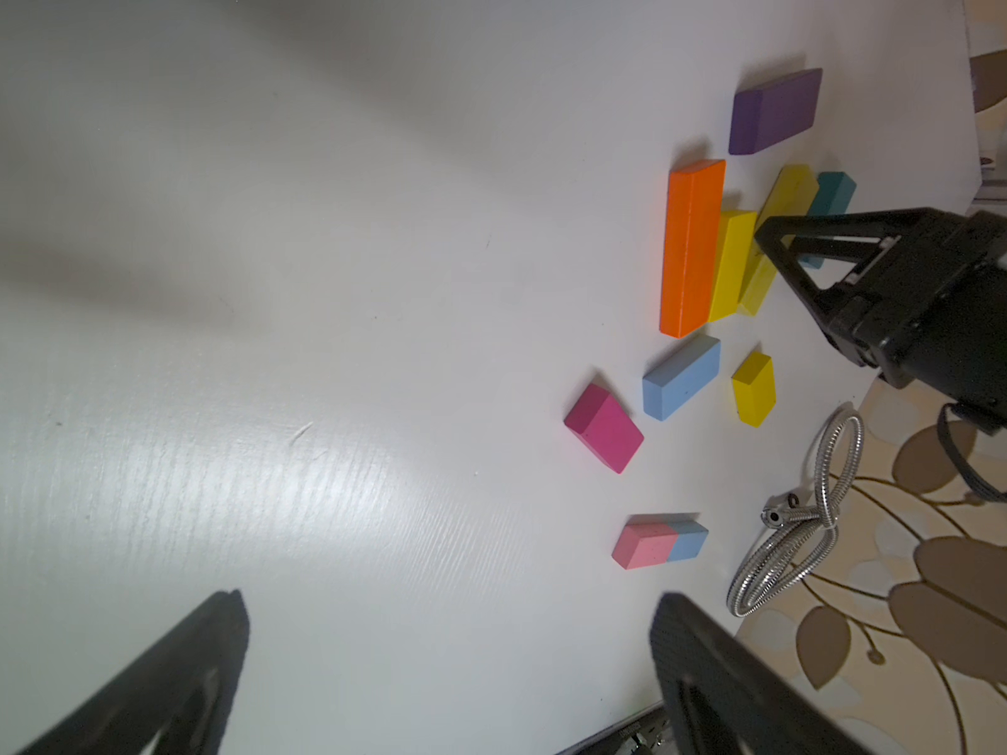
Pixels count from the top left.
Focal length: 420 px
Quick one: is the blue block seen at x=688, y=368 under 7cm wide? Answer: Yes
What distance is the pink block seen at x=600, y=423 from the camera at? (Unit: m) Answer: 0.244m
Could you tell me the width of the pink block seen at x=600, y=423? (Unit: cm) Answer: 3.0cm
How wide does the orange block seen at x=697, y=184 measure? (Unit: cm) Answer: 2.9cm
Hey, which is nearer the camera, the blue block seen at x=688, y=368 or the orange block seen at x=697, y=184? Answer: The orange block
